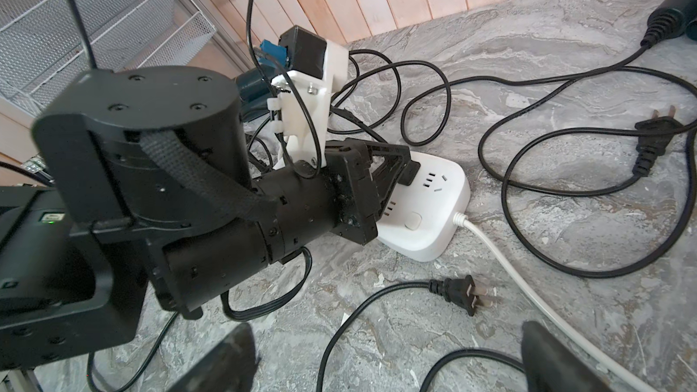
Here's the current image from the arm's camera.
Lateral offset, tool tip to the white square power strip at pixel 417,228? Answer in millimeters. Right by 23 millimeters
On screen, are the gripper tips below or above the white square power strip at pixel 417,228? Below
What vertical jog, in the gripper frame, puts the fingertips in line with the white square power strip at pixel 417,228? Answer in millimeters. Down by 78 millimeters
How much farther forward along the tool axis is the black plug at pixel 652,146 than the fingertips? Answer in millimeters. 165 millimeters
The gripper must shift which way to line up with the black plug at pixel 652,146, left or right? Right
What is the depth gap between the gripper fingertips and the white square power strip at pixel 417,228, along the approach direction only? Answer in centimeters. 16.2 centimeters
